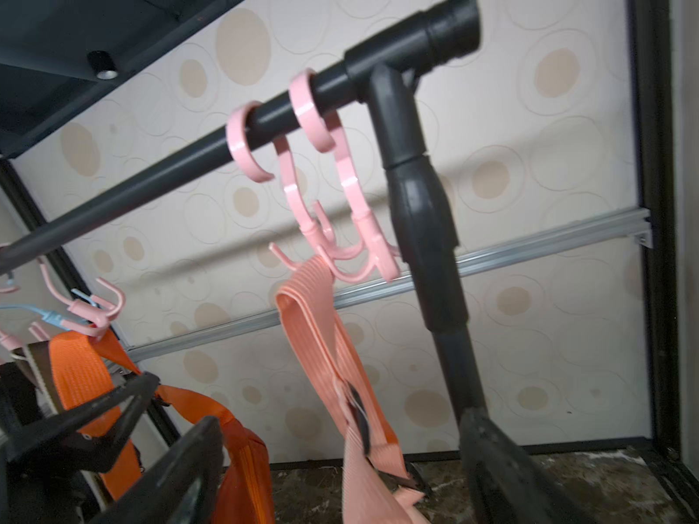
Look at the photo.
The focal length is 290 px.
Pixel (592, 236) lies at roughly 0.479 metres from the camera.
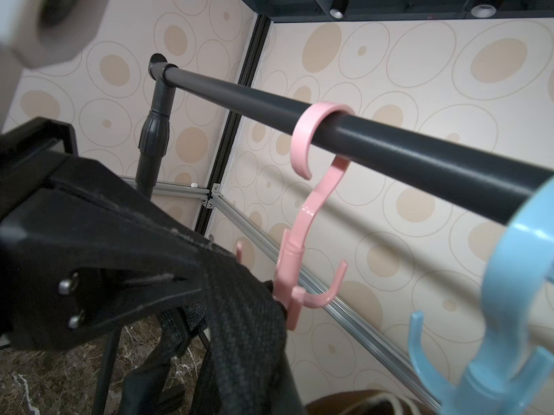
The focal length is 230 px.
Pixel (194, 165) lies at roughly 0.724 metres from the camera.
